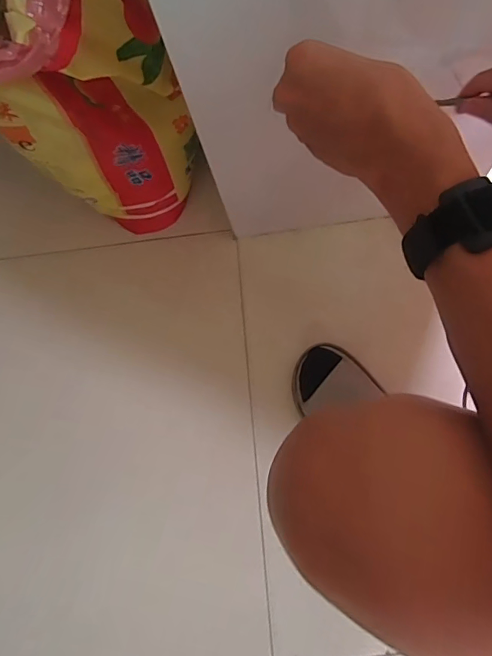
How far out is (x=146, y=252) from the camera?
806 millimetres

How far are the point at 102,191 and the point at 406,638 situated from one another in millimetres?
682

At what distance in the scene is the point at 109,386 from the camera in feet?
2.709

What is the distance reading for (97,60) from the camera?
1.711 feet

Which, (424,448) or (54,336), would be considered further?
(54,336)

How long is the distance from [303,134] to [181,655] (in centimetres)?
66.5

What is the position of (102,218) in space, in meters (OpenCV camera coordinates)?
(-0.248, -0.207, 0.833)

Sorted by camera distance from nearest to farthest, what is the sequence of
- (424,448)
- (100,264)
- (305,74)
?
1. (424,448)
2. (305,74)
3. (100,264)

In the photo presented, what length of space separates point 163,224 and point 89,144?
199 millimetres

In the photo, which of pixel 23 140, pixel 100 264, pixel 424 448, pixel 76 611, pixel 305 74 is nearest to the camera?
pixel 424 448

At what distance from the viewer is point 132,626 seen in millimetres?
708

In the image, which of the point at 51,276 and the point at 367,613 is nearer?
the point at 367,613

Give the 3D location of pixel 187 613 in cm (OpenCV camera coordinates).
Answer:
(-6.9, 36.1, 71.2)

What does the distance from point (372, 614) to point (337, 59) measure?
294mm

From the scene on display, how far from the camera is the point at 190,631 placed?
699 mm

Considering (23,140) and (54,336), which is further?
(54,336)

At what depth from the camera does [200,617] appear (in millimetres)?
709

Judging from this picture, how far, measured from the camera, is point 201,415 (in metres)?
0.818

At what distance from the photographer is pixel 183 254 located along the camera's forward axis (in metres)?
0.805

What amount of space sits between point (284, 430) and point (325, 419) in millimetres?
540

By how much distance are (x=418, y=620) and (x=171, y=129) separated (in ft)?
2.094

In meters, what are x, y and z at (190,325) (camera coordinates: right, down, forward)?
(-0.089, -0.019, 0.824)

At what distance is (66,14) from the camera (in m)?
0.415
